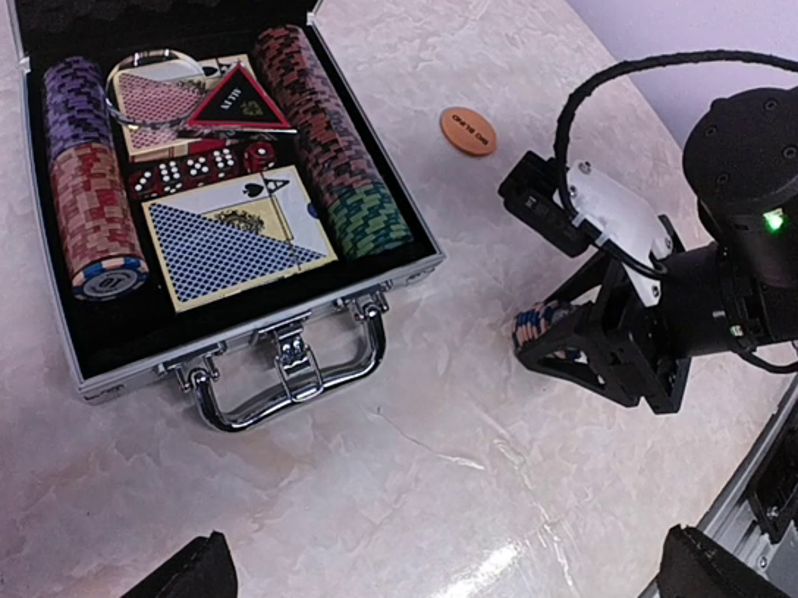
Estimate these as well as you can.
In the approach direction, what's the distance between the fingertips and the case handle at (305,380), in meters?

Approximately 0.146 m.

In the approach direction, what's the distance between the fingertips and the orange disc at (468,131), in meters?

Approximately 0.351 m.

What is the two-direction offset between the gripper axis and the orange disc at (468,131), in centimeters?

Go 2.4 cm to the right and 4.2 cm up.

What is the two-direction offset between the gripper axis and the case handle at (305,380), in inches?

To center the case handle at (305,380) on the tool axis, the gripper moves 2.6 in to the left and 2.1 in down.

